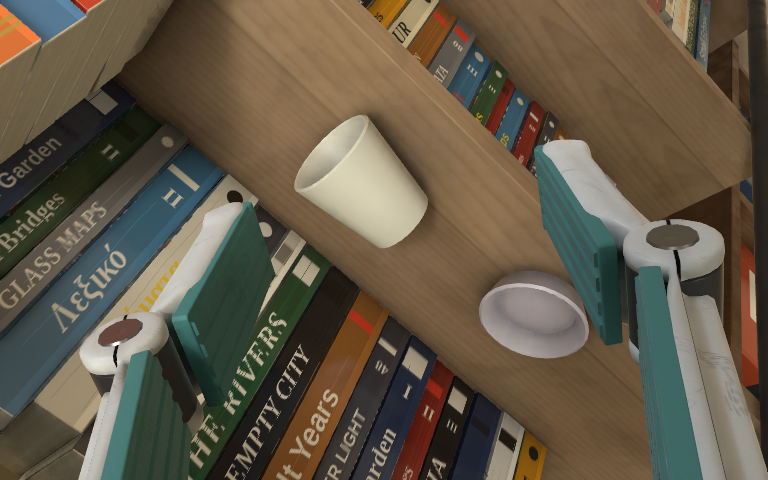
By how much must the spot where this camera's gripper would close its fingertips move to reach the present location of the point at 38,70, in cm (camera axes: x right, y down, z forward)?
(-14.7, -7.0, 10.5)

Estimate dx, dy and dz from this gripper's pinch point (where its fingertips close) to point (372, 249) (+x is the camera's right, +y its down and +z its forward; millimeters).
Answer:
(-12, 7, 303)

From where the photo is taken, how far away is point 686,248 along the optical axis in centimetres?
11.6

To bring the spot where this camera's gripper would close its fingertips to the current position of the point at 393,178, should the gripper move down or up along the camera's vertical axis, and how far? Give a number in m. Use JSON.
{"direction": "up", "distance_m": 0.035}

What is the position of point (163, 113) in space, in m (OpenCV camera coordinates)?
(-0.151, -0.087, 0.458)

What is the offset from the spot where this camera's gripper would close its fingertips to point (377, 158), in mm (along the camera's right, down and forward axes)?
(-7, -45, 201)

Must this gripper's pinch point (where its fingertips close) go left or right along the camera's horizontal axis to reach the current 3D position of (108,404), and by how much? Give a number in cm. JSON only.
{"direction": "left", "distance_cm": 5.0}

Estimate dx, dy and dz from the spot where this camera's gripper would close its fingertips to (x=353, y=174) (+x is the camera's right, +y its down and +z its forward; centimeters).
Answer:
(-2.0, -3.6, 19.4)

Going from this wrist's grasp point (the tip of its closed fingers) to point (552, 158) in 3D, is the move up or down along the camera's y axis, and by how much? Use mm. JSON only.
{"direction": "up", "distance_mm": 20}

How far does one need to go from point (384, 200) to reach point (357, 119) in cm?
5.4

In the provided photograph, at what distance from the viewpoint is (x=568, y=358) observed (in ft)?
1.571

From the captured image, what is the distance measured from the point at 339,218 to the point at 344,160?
43mm

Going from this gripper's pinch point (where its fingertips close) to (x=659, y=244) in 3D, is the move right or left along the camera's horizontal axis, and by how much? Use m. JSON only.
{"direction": "right", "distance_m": 0.045}

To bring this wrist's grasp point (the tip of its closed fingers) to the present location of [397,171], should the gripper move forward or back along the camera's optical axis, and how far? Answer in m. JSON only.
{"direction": "forward", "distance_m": 0.213}

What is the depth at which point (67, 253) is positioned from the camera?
382mm

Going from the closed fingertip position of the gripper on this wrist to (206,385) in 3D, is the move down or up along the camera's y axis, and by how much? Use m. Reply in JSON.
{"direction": "down", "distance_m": 0.031}

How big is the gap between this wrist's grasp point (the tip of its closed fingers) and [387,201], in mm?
210

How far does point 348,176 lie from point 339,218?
3.4 centimetres

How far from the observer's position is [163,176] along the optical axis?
445mm

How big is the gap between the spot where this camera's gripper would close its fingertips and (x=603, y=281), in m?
0.059
